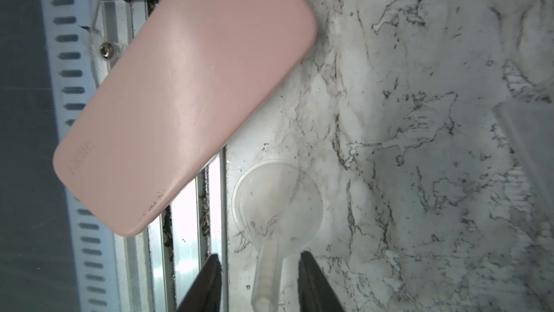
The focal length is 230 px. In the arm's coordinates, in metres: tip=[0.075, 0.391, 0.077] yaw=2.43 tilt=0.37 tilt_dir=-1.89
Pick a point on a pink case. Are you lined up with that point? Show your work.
Pink case: pixel (229, 30)
Going straight down, the gripper lands at: (266, 203)
Error right in the image ≈ -0.015 m
Error up in the image ≈ 0.095 m
Image right, in the arm's axes = (cos(yaw), sin(yaw)) = (cos(2.43), sin(2.43)) = (-0.757, 0.653)
Image up, in the arm's axes = (-sin(yaw), cos(yaw)) = (-0.653, -0.757)
Move = error right · image right + error up · image up = -0.015 · (-0.757, 0.653) + 0.095 · (-0.653, -0.757) = (-0.051, -0.082) m
Target = tip + move = (0.075, 0.391) + (-0.051, -0.082) = (0.024, 0.309) m
Length of the move = √((-0.051)² + (-0.082)²) = 0.097 m
Lined up (within 0.02 m)? 0.097 ≥ 0.02, so no
